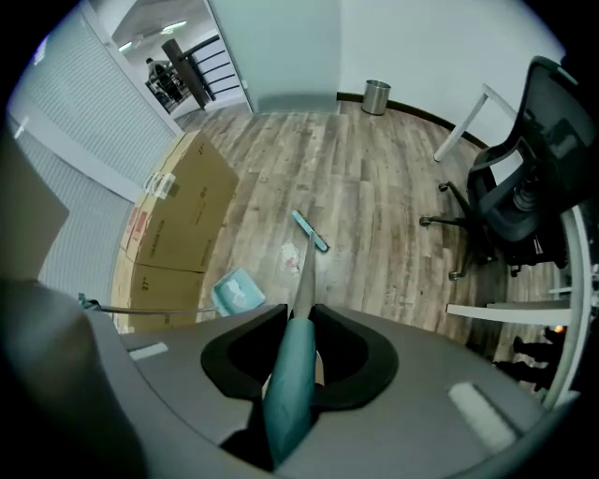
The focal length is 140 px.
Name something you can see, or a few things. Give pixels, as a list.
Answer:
- broom (288, 403)
- black office chair (529, 179)

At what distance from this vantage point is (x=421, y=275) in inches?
25.12

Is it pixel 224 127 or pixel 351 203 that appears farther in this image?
pixel 224 127

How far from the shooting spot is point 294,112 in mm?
1145

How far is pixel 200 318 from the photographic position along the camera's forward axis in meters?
0.689

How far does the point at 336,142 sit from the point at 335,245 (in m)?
0.805

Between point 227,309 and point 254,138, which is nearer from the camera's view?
point 227,309

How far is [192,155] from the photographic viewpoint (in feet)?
1.706

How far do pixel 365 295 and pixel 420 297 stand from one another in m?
0.338

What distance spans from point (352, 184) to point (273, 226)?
0.552 meters

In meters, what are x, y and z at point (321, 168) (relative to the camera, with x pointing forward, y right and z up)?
(0.891, 0.131, 0.455)

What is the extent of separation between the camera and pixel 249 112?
4.109ft

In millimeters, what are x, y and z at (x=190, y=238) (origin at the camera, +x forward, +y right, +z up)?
(623, -580, -9)

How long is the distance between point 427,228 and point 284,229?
0.878m

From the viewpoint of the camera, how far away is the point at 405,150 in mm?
879

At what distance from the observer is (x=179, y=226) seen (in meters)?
0.545

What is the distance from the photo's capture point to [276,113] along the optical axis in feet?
3.851

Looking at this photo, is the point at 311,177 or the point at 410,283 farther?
the point at 311,177
